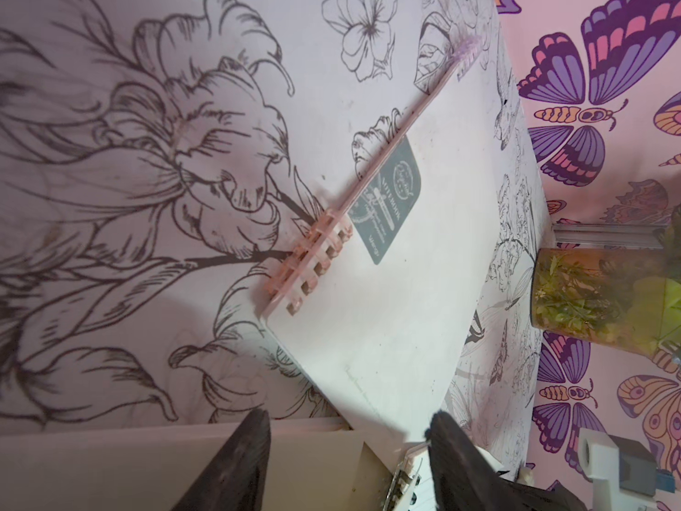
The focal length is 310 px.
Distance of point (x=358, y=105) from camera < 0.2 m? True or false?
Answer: True.
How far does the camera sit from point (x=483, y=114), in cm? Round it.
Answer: Around 28 cm.
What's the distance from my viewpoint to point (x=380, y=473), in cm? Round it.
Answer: Around 19 cm.
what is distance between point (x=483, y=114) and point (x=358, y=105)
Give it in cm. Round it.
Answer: Around 19 cm.
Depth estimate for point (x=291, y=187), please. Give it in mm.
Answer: Around 124 mm.
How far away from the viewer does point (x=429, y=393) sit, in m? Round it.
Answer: Around 0.22 m.
